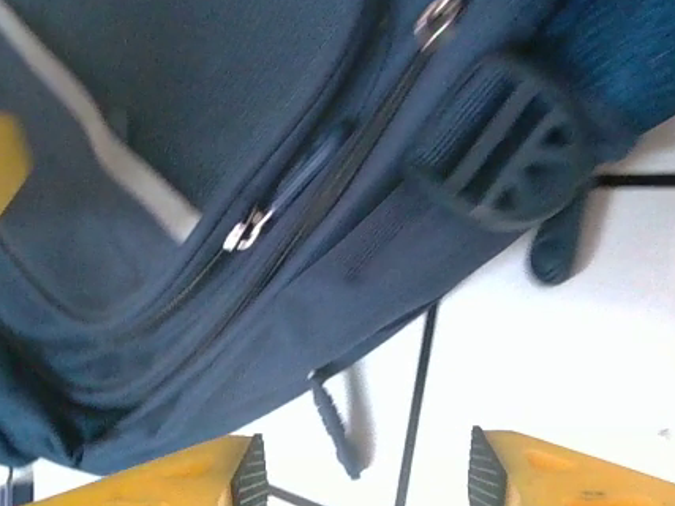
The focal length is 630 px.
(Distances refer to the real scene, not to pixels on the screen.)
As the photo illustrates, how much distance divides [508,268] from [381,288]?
0.040 meters

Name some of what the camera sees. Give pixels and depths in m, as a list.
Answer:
- buckle [505,151]: 0.127 m

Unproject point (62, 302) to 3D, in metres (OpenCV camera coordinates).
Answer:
(-0.094, 0.017, 0.217)

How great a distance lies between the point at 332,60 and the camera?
0.160 m

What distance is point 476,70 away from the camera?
0.133m

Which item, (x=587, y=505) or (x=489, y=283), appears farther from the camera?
(x=489, y=283)

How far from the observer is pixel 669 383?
5.32 inches

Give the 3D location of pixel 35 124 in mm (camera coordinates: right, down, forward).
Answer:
(-112, -48, 232)

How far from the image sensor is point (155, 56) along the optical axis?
199mm

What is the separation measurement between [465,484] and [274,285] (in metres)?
0.070

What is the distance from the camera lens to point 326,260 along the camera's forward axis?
15.5cm

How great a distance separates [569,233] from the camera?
6.00 inches

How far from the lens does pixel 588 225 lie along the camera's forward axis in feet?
0.503

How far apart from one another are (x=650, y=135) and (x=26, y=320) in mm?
207

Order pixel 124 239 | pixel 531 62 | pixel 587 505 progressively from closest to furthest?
pixel 587 505 → pixel 531 62 → pixel 124 239

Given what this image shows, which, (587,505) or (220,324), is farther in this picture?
(220,324)

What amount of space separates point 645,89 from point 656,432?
73mm

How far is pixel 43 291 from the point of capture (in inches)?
8.74
